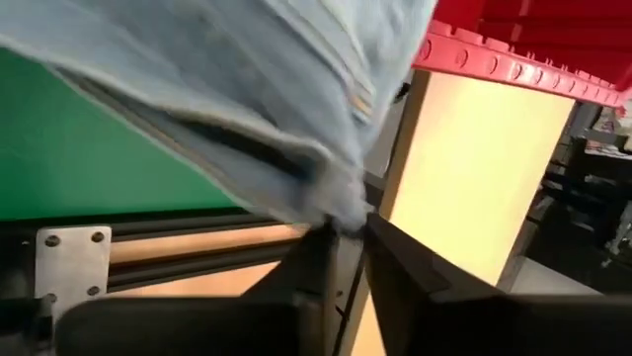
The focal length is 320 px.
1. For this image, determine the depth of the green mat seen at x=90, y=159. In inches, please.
10.5 inches.
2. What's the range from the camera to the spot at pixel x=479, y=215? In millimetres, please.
778 millimetres.
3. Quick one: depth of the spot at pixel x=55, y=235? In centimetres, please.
25.6 centimetres.
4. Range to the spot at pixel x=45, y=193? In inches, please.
10.0 inches.
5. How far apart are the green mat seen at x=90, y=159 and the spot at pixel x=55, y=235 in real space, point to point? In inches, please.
2.6 inches.
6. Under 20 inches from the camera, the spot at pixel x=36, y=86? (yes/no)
Yes.
